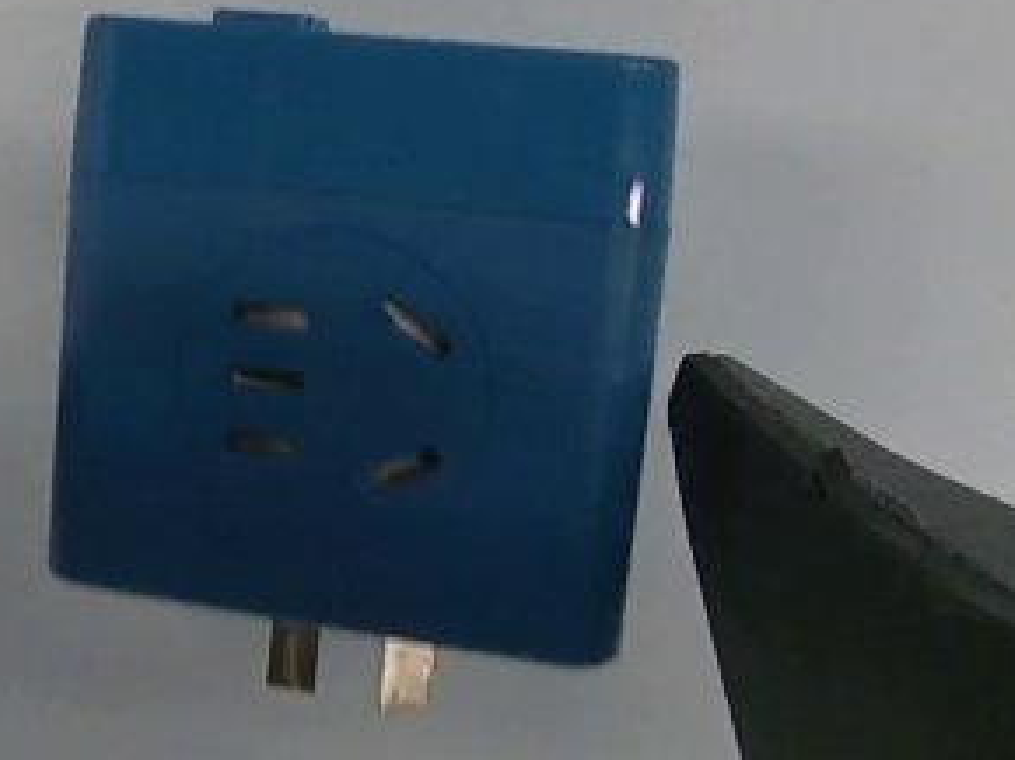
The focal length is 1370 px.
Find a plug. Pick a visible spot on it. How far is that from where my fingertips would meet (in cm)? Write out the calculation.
Where the fingertips would meet: pixel (299, 401), depth: about 14.9 cm
Plug: pixel (362, 278), depth: about 12.7 cm
Ahead = object depth - fingertip depth = 12.7 - 14.9 = -2.2 cm
Right of the fingertips: about 0.6 cm
Down from the fingertips: about -1.4 cm
Straight-line distance = sqrt(ahead^2 + right^2 + down^2) = sqrt((-2.2)^2 + 0.6^2 + (-1.4)^2) = 2.7 cm
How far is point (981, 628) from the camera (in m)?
0.08
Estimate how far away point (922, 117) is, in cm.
17.1
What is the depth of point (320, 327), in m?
0.13
